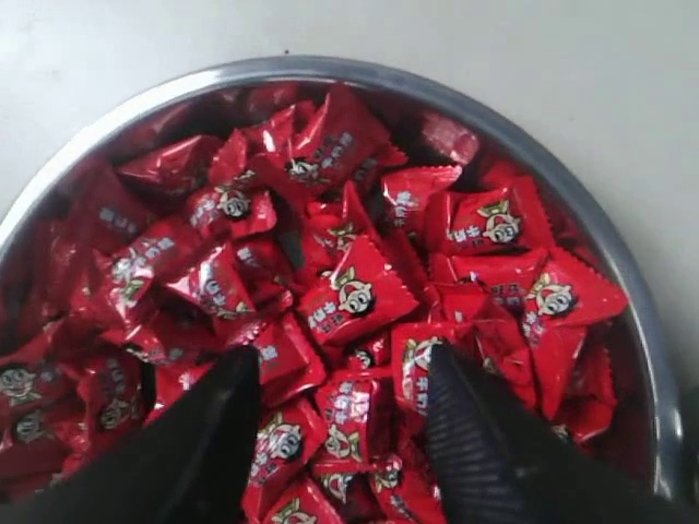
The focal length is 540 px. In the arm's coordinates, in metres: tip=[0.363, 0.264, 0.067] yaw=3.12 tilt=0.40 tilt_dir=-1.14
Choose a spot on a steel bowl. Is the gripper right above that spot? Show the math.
Steel bowl: pixel (641, 442)
Going straight down, the gripper lands at: (376, 334)
Error right in the picture: about 0.080 m
Error up in the picture: about -0.026 m
Picture right, in the arm's axes = (cos(yaw), sin(yaw)) = (cos(3.12), sin(3.12)) = (-1.000, 0.022)
Picture up, in the arm's axes = (-sin(yaw), cos(yaw)) = (-0.022, -1.000)
Move = error right * picture right + error up * picture up = 0.080 * (-1.000, 0.022) + (-0.026) * (-0.022, -1.000) = (-0.079, 0.028) m
New position = tip + move = (0.363, 0.264) + (-0.079, 0.028) = (0.284, 0.292) m
Length of the move = sqrt((-0.079)^2 + 0.028^2) = 0.084 m
Lined up (within 0.02 m)? 0.084 >= 0.02, so no
